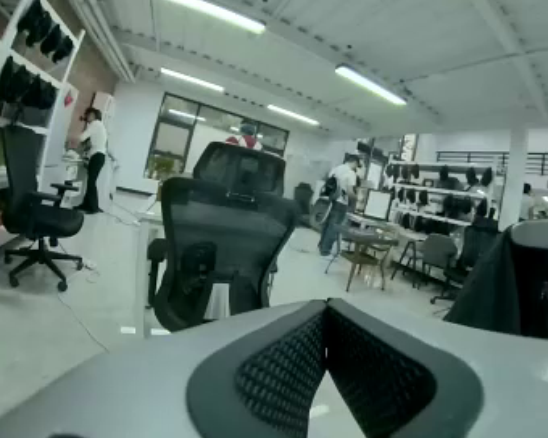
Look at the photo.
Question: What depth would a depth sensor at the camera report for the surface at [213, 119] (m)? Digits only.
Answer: 5.22

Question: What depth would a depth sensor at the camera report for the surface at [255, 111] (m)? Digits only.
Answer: 5.24

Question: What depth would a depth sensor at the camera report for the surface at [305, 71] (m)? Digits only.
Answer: 3.62

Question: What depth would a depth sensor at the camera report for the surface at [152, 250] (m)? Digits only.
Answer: 1.10

